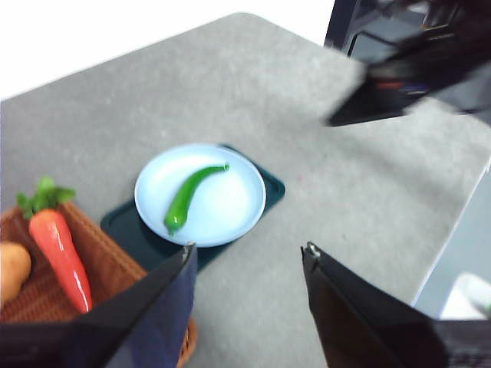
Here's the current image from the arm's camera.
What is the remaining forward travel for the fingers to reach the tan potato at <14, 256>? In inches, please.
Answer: Approx. 9.4 inches
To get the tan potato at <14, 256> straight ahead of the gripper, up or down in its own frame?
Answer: Down
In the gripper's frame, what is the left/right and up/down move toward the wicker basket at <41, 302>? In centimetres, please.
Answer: 25.6 centimetres left / 21.3 centimetres down
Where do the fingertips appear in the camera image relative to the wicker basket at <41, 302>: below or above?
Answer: Above
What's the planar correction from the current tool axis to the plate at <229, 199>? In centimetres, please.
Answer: 3.7 centimetres left / 15.3 centimetres down
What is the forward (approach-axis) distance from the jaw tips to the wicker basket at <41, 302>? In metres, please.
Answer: Approx. 0.235 metres
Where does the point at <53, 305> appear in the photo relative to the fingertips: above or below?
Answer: Below
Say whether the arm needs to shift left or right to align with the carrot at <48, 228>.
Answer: Left
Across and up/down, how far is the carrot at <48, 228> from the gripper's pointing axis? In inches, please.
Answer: 9.8 inches left / 5.0 inches down
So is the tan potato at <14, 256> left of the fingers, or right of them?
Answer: Left
